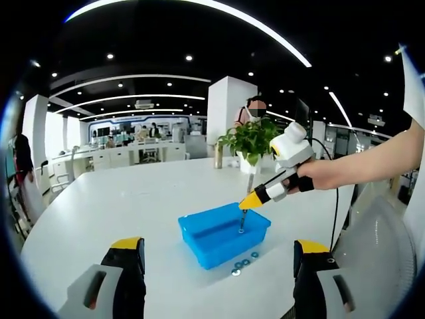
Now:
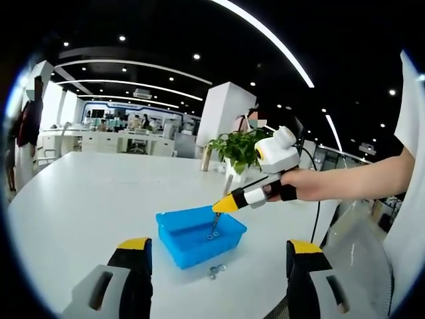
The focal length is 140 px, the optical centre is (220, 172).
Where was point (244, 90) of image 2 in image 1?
[243, 81]
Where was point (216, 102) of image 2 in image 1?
[218, 98]
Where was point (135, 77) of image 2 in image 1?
[133, 90]
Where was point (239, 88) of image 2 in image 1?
[238, 81]
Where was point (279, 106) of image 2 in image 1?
[281, 91]
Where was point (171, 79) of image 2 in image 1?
[169, 84]
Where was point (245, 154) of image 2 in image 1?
[256, 145]
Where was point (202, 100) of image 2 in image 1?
[205, 99]
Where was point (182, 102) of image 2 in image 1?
[185, 105]
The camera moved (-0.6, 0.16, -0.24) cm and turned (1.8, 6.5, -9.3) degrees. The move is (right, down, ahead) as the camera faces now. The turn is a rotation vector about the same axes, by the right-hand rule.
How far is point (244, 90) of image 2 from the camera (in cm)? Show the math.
Same point in image 1: (243, 81)
Lens distortion: too large to triangulate
Depth by eye ~ 292.6 cm
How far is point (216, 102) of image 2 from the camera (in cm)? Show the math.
Same point in image 1: (218, 98)
Lens distortion: too large to triangulate
Depth by eye ~ 306.0 cm
